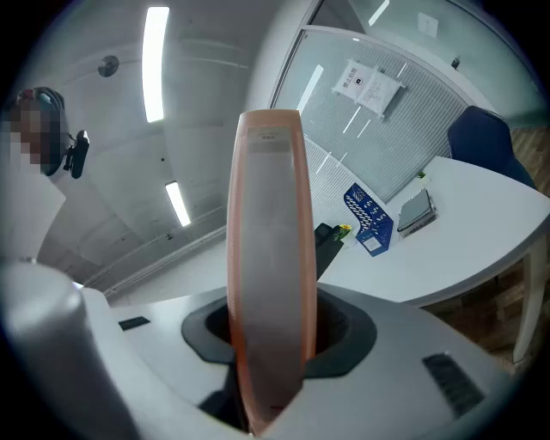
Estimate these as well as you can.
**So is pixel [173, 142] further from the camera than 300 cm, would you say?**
No.

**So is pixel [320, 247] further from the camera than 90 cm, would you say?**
Yes.

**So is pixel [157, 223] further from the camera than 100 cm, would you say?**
Yes.

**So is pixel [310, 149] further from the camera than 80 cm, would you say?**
Yes.

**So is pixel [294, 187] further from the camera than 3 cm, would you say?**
Yes.

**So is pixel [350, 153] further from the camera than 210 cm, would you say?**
No.

